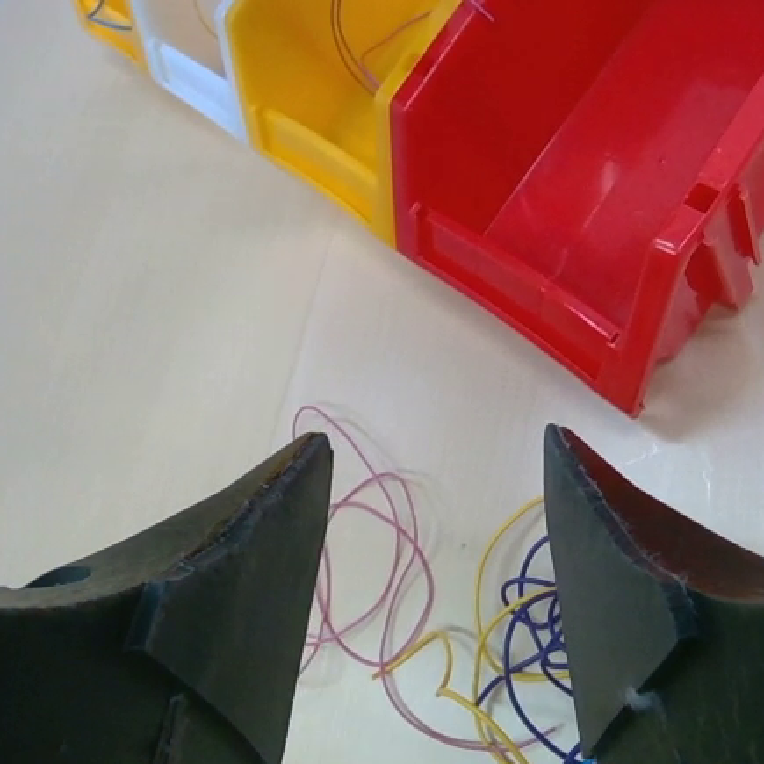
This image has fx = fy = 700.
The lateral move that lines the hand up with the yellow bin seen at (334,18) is 0.05 m left.
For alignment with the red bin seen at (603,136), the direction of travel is right.
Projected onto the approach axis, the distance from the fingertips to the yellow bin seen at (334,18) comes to 0.26 m.
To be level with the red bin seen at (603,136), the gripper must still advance 0.17 m.
